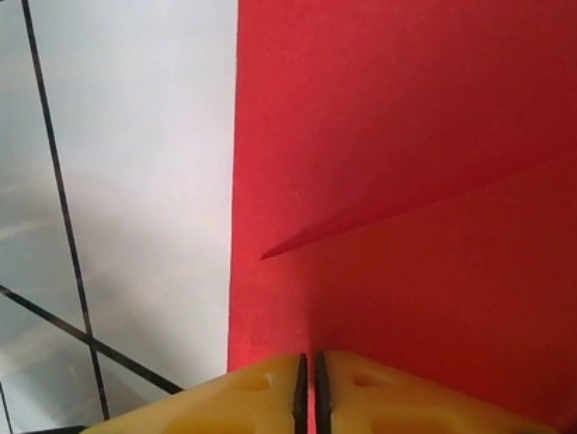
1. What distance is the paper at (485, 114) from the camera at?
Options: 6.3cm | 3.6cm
6.3cm
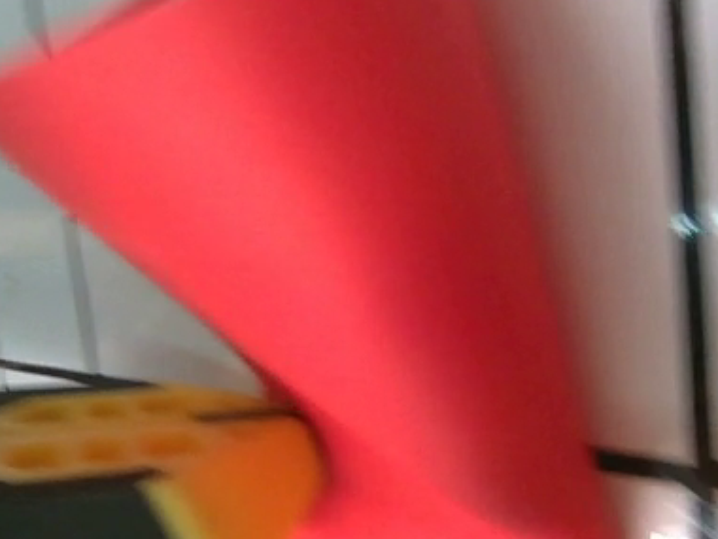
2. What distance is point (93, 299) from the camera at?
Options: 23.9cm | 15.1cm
23.9cm
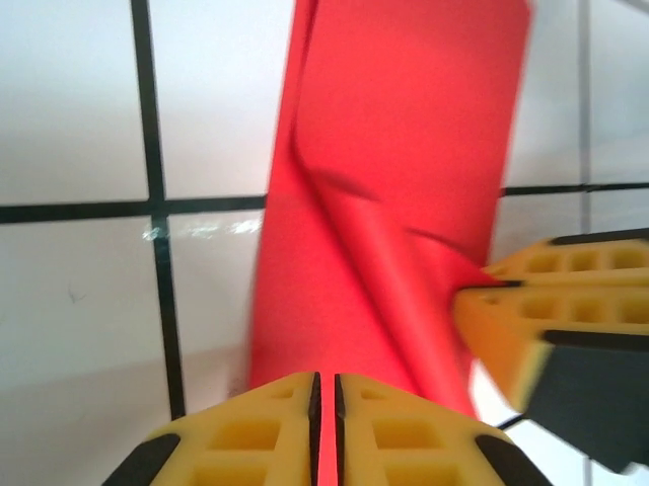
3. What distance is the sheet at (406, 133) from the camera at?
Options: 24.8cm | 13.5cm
13.5cm
